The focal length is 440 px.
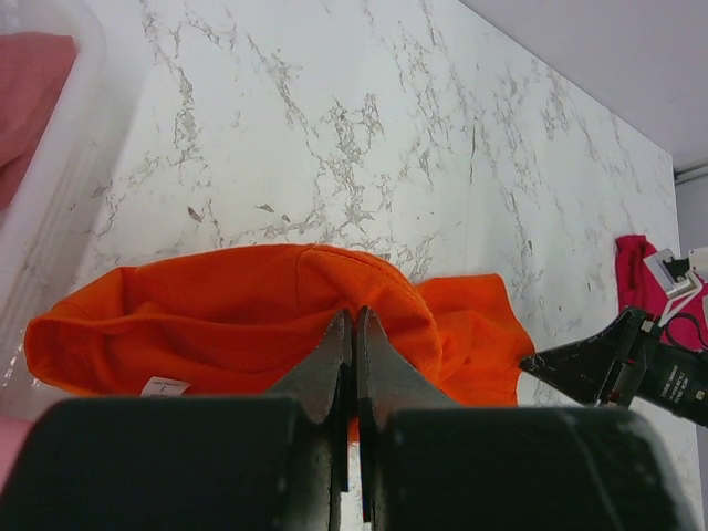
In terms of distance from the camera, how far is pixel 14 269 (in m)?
0.208

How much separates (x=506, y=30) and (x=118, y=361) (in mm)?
675

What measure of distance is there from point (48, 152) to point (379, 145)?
31.9 cm

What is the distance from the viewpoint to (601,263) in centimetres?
64.6

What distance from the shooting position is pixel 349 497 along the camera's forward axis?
7.9 cm

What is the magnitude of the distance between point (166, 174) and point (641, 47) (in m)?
0.680

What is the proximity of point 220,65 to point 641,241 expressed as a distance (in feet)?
2.102

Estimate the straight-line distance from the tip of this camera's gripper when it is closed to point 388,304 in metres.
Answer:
0.013

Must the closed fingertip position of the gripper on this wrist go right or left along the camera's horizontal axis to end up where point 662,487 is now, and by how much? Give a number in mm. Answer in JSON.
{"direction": "right", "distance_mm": 23}

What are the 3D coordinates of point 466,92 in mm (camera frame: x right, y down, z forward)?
(139, -230, 566)

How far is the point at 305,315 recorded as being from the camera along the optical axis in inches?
6.48

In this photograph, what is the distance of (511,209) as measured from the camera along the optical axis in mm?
565

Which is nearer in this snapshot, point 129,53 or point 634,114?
point 129,53

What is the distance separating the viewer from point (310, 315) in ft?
0.535

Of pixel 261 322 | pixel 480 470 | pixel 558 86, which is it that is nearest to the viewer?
pixel 480 470

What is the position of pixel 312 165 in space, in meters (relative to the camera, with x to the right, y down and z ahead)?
(-0.047, -0.101, 0.427)

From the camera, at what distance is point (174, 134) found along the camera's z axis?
0.365 m

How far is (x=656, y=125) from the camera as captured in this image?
774 millimetres

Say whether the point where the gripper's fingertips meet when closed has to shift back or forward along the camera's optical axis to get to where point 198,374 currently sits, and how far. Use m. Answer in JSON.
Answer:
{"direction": "forward", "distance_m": 0.028}

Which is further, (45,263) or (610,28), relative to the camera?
(610,28)

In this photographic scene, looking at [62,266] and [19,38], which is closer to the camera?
[19,38]

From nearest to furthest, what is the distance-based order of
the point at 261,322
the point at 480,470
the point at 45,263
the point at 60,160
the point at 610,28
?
the point at 480,470, the point at 261,322, the point at 60,160, the point at 45,263, the point at 610,28

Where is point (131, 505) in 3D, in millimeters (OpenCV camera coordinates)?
(-16, 16, 29)

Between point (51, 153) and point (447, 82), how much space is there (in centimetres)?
46.1

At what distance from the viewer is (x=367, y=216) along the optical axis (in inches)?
17.65

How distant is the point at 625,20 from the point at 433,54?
0.286m

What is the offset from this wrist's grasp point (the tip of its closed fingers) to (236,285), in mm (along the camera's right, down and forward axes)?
(-49, -11, 27)
